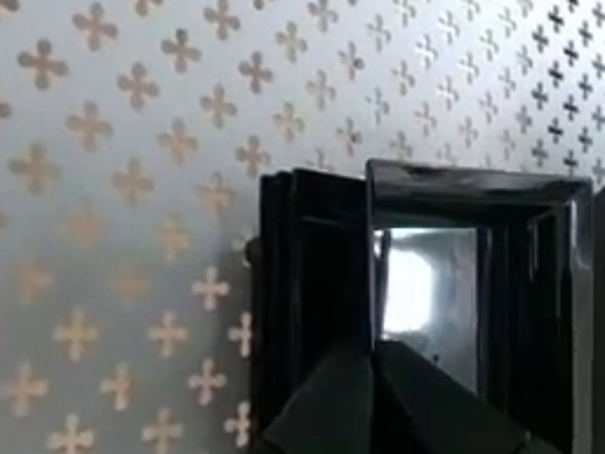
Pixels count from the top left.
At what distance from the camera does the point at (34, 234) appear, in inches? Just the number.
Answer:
4.4
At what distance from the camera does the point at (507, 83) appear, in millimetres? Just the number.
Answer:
198
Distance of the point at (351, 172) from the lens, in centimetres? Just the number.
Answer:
15.8
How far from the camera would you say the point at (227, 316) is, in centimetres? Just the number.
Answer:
13.5
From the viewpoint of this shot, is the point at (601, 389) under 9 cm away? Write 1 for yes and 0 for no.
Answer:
0
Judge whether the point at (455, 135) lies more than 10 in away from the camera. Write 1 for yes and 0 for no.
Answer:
0
